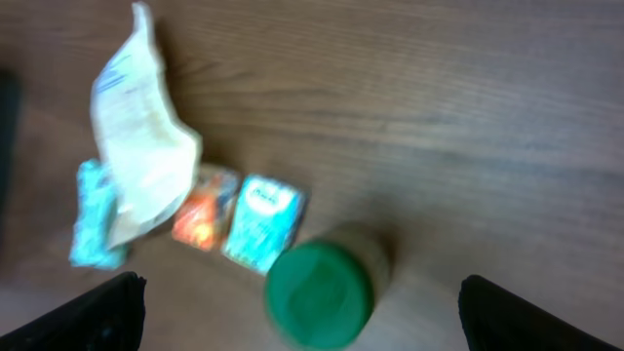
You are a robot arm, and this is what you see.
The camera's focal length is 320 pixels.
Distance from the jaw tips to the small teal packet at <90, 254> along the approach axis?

The small teal packet at <90, 254>: 8.3 inches.

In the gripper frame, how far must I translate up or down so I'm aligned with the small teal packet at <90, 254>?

Go 6.3 inches down.

